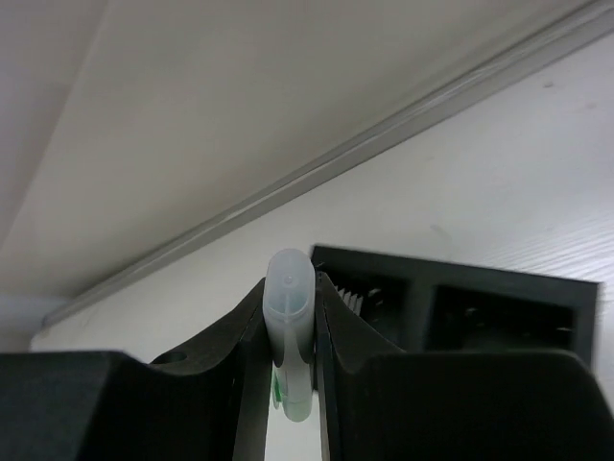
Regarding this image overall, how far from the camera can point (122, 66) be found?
13.22 inches

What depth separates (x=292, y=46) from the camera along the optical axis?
35.3cm

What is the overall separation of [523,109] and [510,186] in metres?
0.083

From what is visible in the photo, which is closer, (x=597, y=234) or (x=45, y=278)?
(x=597, y=234)

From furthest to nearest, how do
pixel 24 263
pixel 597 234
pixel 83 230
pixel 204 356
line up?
pixel 24 263
pixel 83 230
pixel 597 234
pixel 204 356

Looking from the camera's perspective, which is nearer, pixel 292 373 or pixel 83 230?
pixel 292 373

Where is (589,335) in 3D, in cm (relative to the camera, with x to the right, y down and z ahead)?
(14.5, 5.3, 19.3)

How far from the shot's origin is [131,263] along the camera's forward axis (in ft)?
2.263

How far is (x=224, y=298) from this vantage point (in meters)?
0.519

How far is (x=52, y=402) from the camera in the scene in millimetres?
31

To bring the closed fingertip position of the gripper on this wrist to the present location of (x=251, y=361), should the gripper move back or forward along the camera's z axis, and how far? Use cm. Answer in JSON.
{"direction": "back", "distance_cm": 7.0}

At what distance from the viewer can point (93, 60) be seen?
0.326m

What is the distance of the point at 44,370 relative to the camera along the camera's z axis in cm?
3.3

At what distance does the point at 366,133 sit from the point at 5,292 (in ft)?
2.419

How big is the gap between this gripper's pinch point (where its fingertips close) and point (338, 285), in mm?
161

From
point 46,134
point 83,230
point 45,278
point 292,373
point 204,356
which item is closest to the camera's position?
point 204,356

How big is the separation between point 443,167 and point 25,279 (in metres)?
0.730

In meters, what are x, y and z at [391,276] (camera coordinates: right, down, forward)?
(0.057, 0.029, 0.260)

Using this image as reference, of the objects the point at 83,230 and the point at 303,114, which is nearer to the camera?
the point at 303,114

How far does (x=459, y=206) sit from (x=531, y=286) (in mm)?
180

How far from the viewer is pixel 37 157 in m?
0.415

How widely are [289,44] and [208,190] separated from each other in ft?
0.816

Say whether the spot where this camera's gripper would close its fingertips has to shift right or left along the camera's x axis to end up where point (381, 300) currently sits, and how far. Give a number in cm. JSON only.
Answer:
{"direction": "right", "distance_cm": 6.0}

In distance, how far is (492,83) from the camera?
1.333 feet

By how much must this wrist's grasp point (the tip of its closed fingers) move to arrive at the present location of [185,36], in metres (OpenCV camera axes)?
(-0.100, -0.187, 0.173)

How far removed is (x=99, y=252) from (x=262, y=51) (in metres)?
0.463

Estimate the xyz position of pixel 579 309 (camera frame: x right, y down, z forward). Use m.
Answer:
(0.143, 0.040, 0.198)
